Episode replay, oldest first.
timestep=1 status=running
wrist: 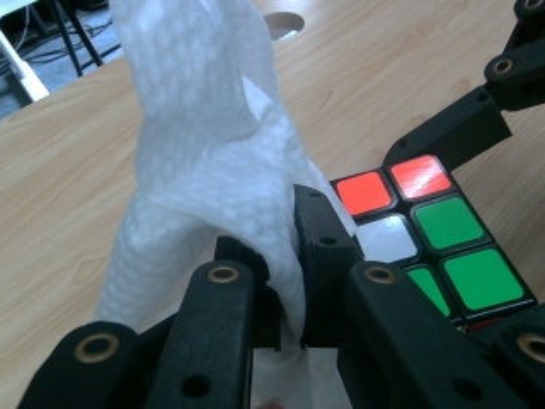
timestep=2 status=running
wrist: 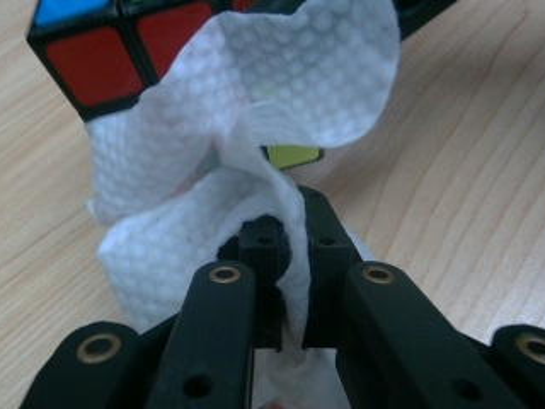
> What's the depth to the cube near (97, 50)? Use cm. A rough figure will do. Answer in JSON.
{"estimate_cm": 7}
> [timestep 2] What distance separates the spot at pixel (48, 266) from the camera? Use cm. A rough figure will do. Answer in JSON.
{"estimate_cm": 14}
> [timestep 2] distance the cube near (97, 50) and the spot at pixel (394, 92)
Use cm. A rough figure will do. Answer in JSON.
{"estimate_cm": 14}
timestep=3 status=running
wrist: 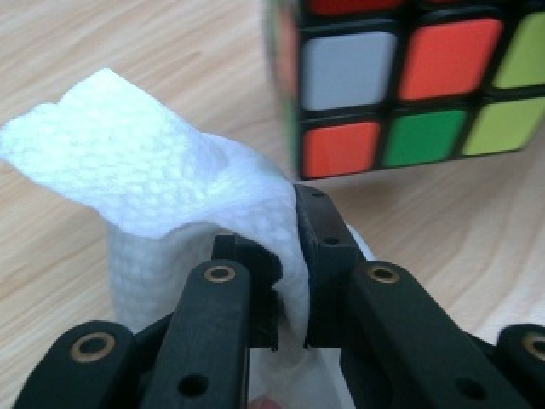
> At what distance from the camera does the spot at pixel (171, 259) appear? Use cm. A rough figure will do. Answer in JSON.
{"estimate_cm": 9}
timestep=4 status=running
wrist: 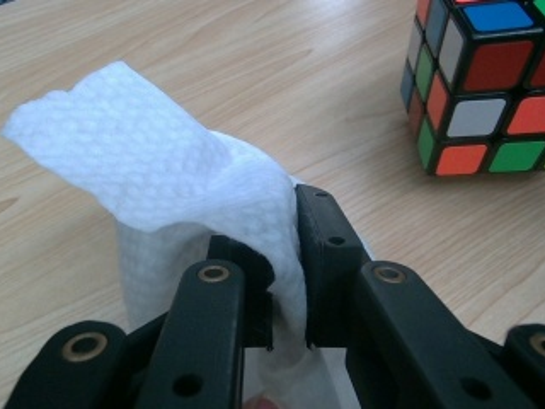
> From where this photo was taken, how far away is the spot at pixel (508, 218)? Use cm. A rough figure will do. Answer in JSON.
{"estimate_cm": 15}
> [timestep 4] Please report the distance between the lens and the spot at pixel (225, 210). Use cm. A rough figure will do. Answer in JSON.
{"estimate_cm": 9}
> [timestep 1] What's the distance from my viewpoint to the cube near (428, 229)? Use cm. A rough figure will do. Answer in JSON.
{"estimate_cm": 11}
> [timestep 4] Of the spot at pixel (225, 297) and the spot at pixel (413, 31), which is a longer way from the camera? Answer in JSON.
{"estimate": "spot at pixel (413, 31)"}
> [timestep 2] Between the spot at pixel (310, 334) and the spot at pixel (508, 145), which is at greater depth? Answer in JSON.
{"estimate": "spot at pixel (508, 145)"}
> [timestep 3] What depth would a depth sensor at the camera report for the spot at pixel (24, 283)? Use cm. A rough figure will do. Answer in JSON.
{"estimate_cm": 13}
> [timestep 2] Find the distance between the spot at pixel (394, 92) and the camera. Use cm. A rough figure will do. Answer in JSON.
{"estimate_cm": 17}
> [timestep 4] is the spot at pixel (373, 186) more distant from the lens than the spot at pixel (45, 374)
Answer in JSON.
{"estimate": true}
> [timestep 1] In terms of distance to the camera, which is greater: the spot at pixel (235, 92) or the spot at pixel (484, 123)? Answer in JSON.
{"estimate": "spot at pixel (484, 123)"}
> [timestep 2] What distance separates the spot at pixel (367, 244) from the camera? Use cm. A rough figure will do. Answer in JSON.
{"estimate_cm": 13}
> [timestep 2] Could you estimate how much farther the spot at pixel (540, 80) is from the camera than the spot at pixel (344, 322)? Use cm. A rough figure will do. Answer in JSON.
{"estimate_cm": 9}
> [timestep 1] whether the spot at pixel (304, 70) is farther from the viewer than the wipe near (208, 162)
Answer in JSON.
{"estimate": true}
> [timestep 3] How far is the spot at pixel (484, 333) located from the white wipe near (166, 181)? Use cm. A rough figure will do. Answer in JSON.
{"estimate_cm": 10}
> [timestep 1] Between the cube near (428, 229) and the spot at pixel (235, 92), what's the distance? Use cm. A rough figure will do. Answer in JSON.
{"estimate_cm": 7}
